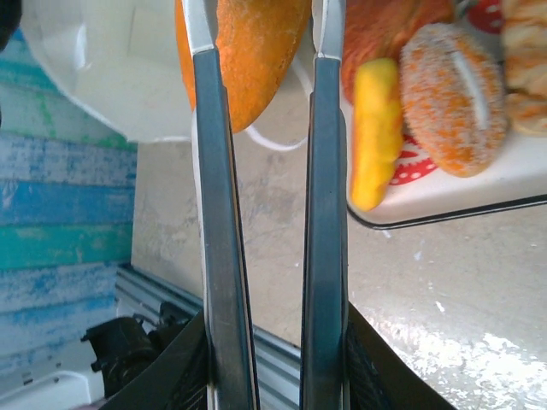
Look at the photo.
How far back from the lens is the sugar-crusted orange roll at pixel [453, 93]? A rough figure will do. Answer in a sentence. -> Seen from the camera, the sugar-crusted orange roll at pixel [453, 93] lies at a depth of 0.22 m.
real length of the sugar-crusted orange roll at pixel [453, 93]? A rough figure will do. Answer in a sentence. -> Tip to tip, the sugar-crusted orange roll at pixel [453, 93] measures about 0.11 m.
